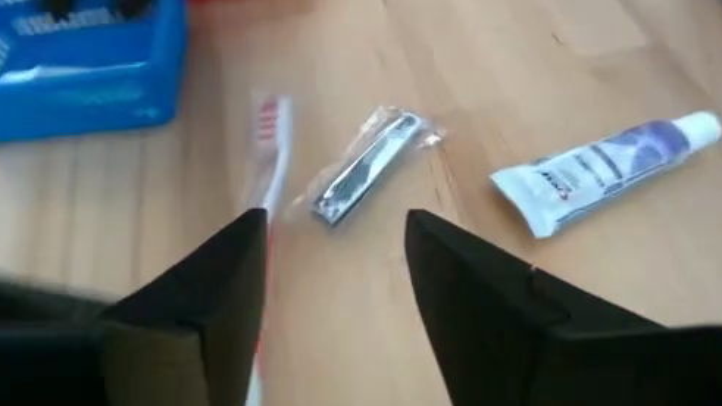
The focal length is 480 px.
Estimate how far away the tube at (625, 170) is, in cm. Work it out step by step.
Real size ≈ 9.5 cm
Endpoints: (515, 206), (716, 141)
Apparent size = sqrt((716 - 515)^2 + (206 - 141)^2) = 211 px
Depth = focal length * real size / apparent size = 480 * 9.5 / 211 = 21.6 cm
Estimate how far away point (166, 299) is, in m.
0.066
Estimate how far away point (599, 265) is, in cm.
20.1
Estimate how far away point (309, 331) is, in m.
0.203
